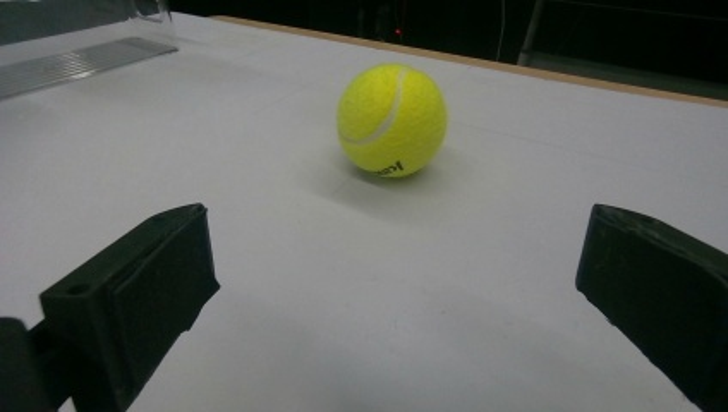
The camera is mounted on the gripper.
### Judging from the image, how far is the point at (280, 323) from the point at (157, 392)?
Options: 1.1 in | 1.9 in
1.9 in

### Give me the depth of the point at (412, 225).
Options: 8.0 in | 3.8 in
8.0 in

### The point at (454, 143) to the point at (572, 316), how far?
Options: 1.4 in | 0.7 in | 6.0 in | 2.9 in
6.0 in

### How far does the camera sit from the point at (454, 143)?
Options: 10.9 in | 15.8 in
10.9 in

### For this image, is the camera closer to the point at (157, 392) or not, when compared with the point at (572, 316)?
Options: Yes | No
Yes

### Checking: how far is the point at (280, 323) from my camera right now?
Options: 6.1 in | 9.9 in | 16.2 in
6.1 in

